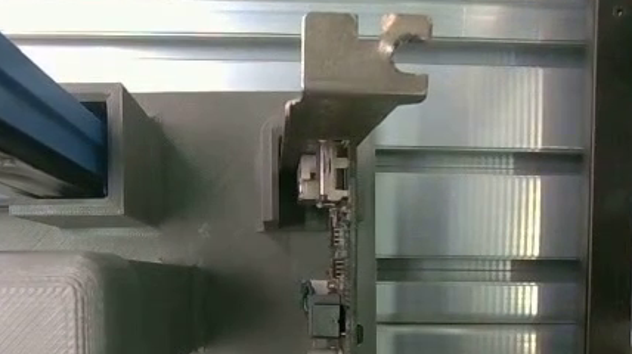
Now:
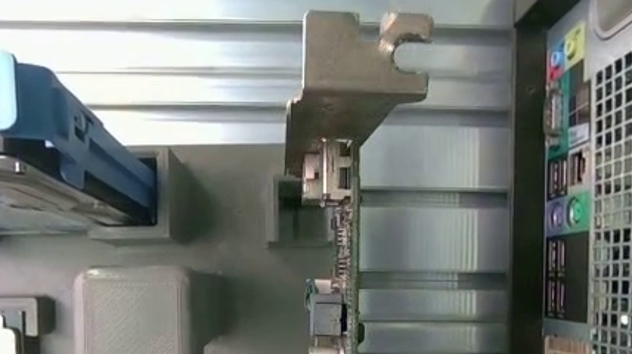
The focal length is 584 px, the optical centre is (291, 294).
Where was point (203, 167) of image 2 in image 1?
[181, 121]
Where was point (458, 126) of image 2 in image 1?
[515, 66]
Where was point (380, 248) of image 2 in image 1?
[408, 227]
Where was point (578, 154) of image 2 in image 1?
out of view
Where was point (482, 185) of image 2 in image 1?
[547, 144]
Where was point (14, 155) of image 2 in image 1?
out of view
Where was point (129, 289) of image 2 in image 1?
out of view
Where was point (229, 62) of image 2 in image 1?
out of view
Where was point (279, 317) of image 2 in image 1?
[279, 321]
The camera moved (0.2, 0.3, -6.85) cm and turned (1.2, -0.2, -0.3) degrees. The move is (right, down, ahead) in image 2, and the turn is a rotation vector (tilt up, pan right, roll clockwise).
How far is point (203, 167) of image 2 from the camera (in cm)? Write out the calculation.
Same point in image 1: (181, 121)
Lens distortion: small
Without the rotation = (181, 121) rotated by (-1.2, 0.2, 0.3) degrees = (185, 134)
Disparity in y = 134 - 167 = -33 px
Pixels from centre = 134 - 294 = -160 px
Depth = (focal length * move down - pixels from centre * move ahead) / disparity = (584 * 0.3 - (-160) * (-6.85)) / (-33) = (175.2 - 1096) / (-33) = -920.8 / (-33) = 27.9 cm
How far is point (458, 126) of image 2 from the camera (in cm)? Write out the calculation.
Same point in image 1: (515, 66)
Lens distortion: small
Without the rotation = (515, 66) rotated by (-1.2, 0.2, 0.3) degrees = (517, 81)
Disparity in x = 517 - 458 = 59 px
Pixels from centre = 517 - 291 = 226 px
Depth = (focal length * move right - pixels from centre * move ahead) / disparity = (584 * 0.2 - 226 * (-6.85)) / 59 = (116.8 - (-1548.1)) / 59 = 1664.9 / 59 = 28.2 cm
